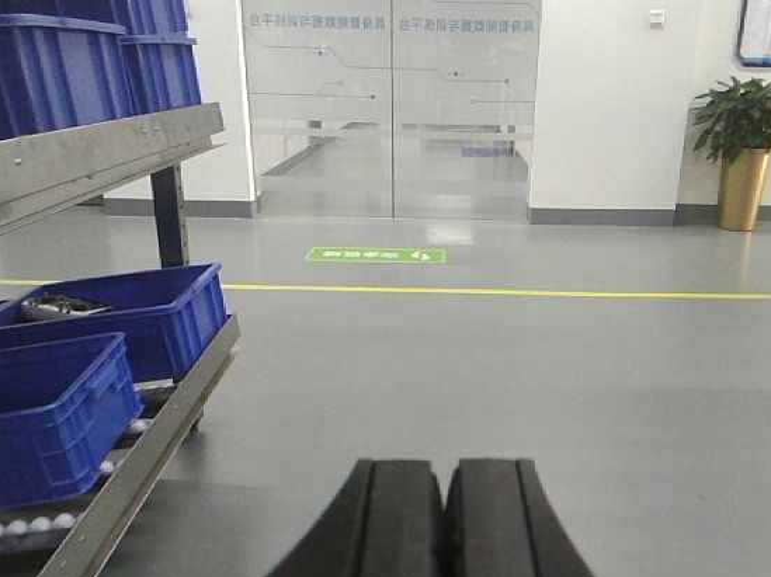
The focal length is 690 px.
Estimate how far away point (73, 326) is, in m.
1.373
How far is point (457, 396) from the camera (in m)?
2.157
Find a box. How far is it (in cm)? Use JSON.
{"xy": [69, 400], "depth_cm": 105.6}
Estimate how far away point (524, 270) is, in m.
3.482
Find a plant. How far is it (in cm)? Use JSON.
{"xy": [754, 113], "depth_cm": 409.4}
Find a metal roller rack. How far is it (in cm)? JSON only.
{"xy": [49, 171], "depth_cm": 91.6}
